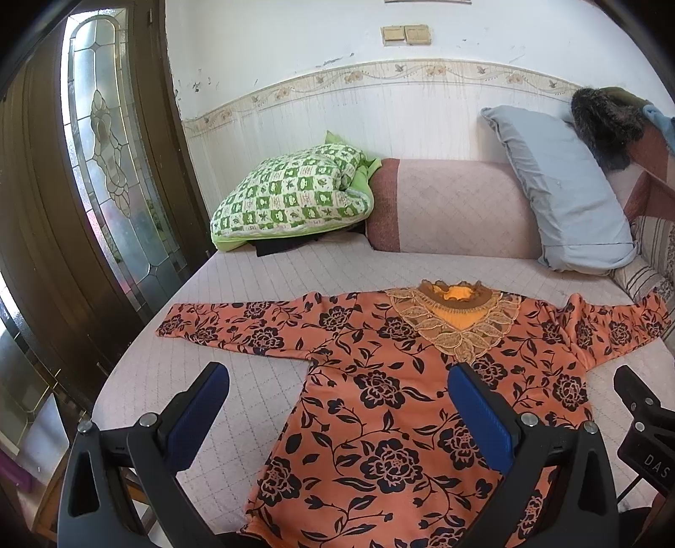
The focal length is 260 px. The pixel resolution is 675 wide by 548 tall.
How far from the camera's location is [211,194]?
3.827 feet

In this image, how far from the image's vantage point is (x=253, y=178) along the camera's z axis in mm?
704

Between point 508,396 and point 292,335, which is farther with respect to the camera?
point 292,335

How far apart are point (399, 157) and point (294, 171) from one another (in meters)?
0.461

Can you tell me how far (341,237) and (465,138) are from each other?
23.50 inches

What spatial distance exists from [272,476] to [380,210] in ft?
2.209

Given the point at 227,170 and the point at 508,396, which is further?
the point at 227,170

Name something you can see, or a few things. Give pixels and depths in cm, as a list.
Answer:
- quilted pink daybed (236, 405): 35.7 cm
- bolster (455, 206): 62.6 cm

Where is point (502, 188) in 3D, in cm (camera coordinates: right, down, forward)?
(46.8, -28.6, 58.4)

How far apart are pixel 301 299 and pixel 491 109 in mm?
863

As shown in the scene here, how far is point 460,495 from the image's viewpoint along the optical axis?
0.202 meters

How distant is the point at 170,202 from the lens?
3.109 feet

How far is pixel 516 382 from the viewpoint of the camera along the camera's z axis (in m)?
0.315

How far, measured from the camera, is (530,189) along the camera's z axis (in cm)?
50.9

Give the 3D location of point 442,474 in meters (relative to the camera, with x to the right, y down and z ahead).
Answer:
(0.125, 0.219, 0.232)

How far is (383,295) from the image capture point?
0.520 metres

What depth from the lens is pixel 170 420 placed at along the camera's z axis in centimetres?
6.4

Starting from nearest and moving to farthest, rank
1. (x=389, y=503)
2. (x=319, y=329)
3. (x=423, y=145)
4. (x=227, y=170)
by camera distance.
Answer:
(x=389, y=503) < (x=319, y=329) < (x=423, y=145) < (x=227, y=170)
